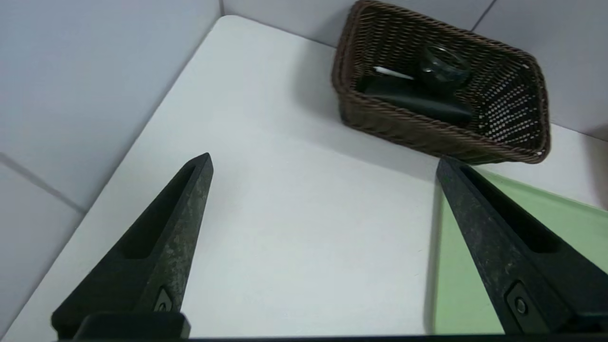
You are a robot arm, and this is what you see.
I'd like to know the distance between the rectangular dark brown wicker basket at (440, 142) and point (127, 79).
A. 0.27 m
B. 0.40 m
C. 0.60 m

B

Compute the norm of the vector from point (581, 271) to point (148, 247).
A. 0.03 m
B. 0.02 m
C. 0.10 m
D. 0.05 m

C

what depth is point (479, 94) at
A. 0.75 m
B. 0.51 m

B

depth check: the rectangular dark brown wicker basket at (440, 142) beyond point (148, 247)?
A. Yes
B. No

A

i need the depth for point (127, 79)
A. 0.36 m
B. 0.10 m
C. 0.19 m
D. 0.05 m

A

